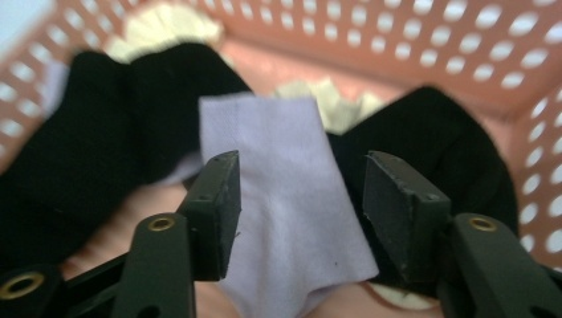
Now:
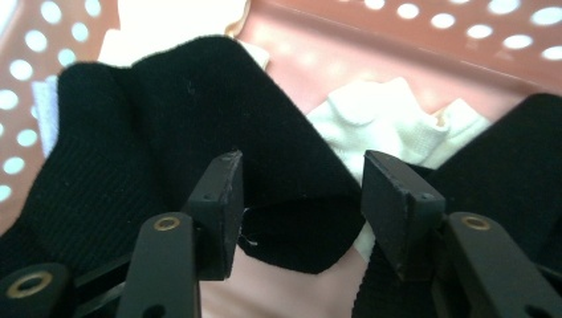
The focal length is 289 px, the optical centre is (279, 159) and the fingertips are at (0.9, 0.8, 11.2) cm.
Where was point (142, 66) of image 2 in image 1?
[138, 62]
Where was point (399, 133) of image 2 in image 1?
[326, 111]
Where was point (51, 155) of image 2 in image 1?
[50, 117]
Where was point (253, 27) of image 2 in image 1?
[227, 47]
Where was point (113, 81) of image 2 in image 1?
[113, 68]
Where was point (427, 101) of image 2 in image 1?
[348, 94]
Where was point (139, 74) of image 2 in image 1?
[135, 68]
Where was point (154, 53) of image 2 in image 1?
[149, 53]
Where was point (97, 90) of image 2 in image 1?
[99, 69]
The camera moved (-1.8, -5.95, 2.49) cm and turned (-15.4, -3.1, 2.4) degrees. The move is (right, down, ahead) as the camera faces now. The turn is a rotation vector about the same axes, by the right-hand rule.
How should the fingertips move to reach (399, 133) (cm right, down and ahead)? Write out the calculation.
Same point in image 1: (326, 111)
Lens distortion: small
Without the rotation = (326, 111) rotated by (15.4, 3.1, -2.4) degrees = (343, 22)
Shift in y = 22 - 133 = -111 px
Pixels from centre = 22 - 159 = -137 px
Depth = (focal length · move down - pixels from centre · move ahead) / shift = (289 · (-5.95) - (-137) · 2.49) / (-111) = (-1719.55 - (-341.13)) / (-111) = -1378.42 / (-111) = 12.4 cm
Right of the camera = (x - centre x) · depth / focal length = (399 - 279) · 12.4 / 289 = 5.1 cm
Down from the camera = (y - centre y) · depth / focal length = (133 - 159) · 12.4 / 289 = -1.1 cm
Offset = (right, down, depth) - fingertips = (5.1, -1.1, 12.4) - (0.9, 0.8, 11.2) = (4.2, -1.9, 1.2) cm
Would the fingertips close on that exact spot? no
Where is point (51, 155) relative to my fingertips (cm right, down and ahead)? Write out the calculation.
Same point in image 1: (50, 117)
Lens distortion: small
Without the rotation = (50, 117) rotated by (15.4, 3.1, -2.4) degrees = (56, 46)
Shift in y = 46 - 155 = -109 px
Pixels from centre = 46 - 159 = -113 px
Depth = (focal length · move down - pixels from centre · move ahead) / shift = (289 · (-5.95) - (-113) · 2.49) / (-109) = (-1719.55 - (-281.37)) / (-109) = -1438.18 / (-109) = 13.2 cm
Right of the camera ≈ -10.6 cm
Down from the camera ≈ -0.2 cm
Offset = (right, down, depth) - fingertips = (-10.6, -0.2, 13.2) - (0.9, 0.8, 11.2) = (-11.5, -1.0, 2.0) cm
Would the fingertips close on that exact spot? no
